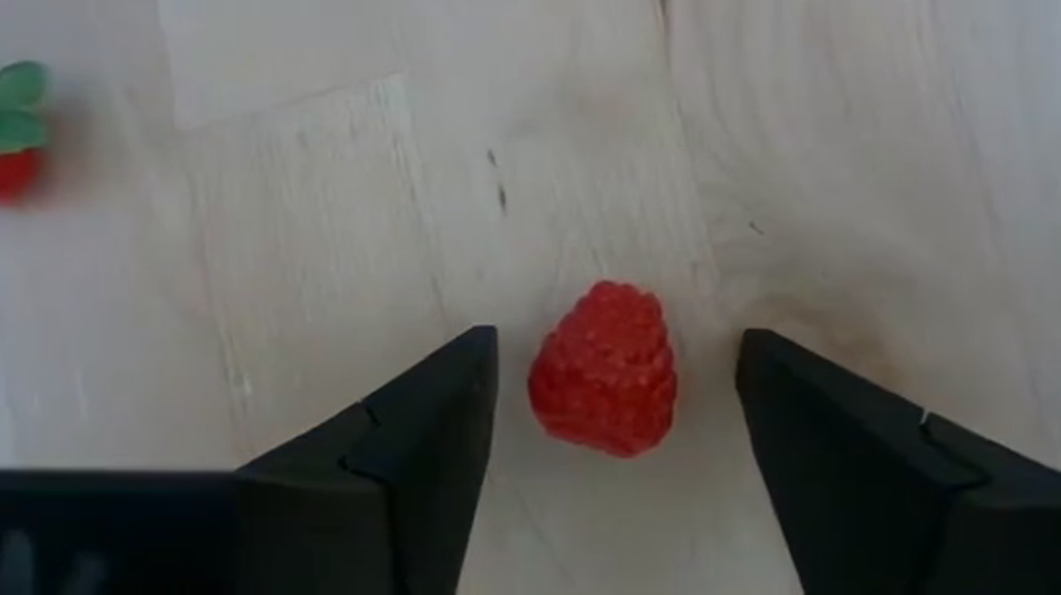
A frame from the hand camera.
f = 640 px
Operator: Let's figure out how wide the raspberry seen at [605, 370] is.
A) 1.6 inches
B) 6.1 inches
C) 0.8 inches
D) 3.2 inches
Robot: C)
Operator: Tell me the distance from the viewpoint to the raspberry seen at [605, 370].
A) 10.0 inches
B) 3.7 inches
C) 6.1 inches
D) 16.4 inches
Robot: B)
